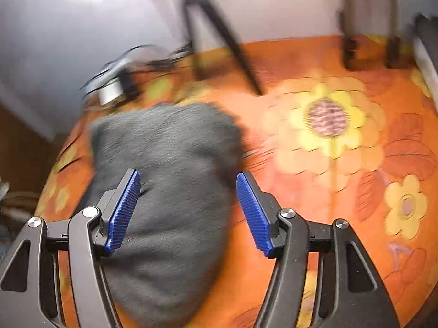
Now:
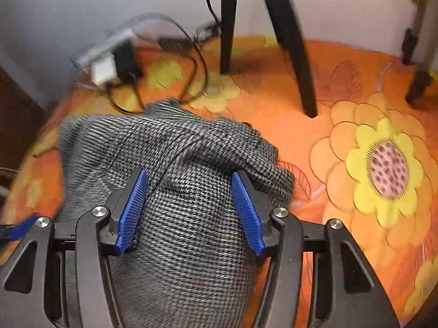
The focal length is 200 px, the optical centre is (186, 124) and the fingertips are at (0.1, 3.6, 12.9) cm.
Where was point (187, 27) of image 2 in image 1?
[168, 51]
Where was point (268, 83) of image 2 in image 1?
[229, 79]
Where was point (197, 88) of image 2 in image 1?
[181, 93]
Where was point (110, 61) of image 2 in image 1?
[114, 84]
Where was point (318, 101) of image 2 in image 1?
[265, 84]
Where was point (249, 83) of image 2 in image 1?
[216, 82]
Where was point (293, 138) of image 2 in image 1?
[248, 111]
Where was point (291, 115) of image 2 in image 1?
[246, 97]
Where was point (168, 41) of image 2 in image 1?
[156, 63]
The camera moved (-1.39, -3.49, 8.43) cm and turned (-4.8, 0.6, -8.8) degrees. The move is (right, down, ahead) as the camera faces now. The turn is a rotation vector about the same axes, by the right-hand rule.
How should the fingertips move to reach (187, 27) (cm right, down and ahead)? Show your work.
In image 1: (168, 51)
Lens distortion: small
Without the rotation = (168, 51) rotated by (4.8, -0.6, 8.8) degrees = (178, 29)
Parallax in x = 178 - 187 = -9 px, too small to triangulate
Estimated depth ~ 27.3 cm
Right of the camera ~ 0.2 cm
Down from the camera ~ -14.3 cm
From the fingertips = (right, down, depth) - fingertips = (0.2, -14.3, 27.3) - (0.1, 3.6, 12.9) = (0.1, -17.9, 14.4) cm
Would the fingertips close on that exact spot? no
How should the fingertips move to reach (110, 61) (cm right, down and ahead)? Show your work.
In image 1: (114, 84)
Lens distortion: too large to triangulate
Estimated depth ~ 28.5 cm
Right of the camera ~ -11.8 cm
Down from the camera ~ -9.8 cm
From the fingertips = (right, down, depth) - fingertips = (-11.8, -9.8, 28.5) - (0.1, 3.6, 12.9) = (-11.9, -13.4, 15.6) cm
Would the fingertips close on that exact spot? no
